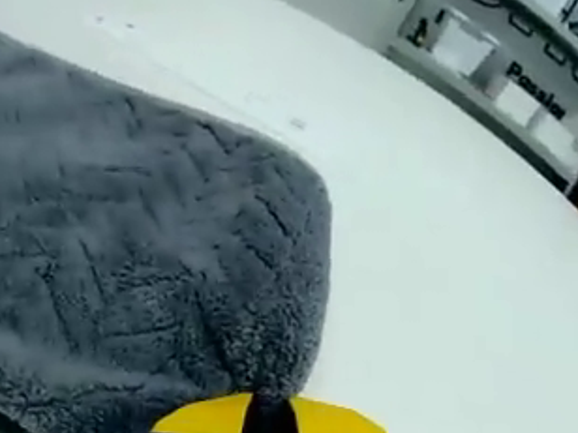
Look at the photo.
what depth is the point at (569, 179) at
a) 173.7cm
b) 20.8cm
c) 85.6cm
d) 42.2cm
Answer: a
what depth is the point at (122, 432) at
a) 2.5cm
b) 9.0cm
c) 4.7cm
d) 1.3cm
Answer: b
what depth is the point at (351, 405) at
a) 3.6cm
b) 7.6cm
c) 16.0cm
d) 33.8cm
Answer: c
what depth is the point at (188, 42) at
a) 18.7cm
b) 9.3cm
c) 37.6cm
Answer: c
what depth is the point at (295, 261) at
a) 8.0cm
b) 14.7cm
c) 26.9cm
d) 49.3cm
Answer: b
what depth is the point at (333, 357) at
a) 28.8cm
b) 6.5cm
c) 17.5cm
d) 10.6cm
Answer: c
